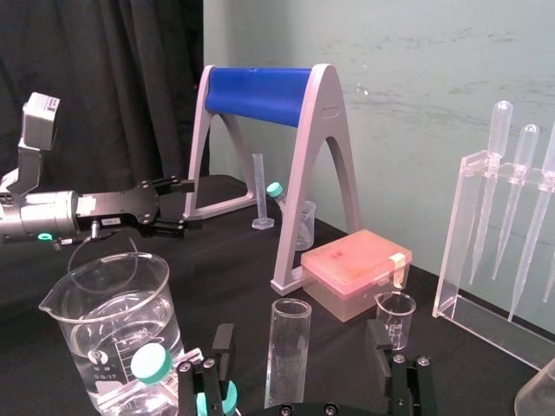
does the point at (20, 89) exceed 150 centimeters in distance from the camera No
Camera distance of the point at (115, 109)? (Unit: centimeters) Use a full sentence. The depth of the point at (115, 109) is 108.6 centimeters.
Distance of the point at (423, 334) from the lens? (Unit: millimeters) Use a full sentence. The point at (423, 334) is at a depth of 372 millimeters.
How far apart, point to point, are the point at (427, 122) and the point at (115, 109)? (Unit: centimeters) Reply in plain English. Straight-line distance, the point at (427, 122) to the point at (115, 109): 92.9 centimeters.
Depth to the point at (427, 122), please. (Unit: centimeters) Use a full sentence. The depth of the point at (427, 122) is 69.0 centimeters.
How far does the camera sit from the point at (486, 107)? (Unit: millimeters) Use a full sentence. In camera coordinates, the point at (486, 107) has a depth of 594 millimeters.
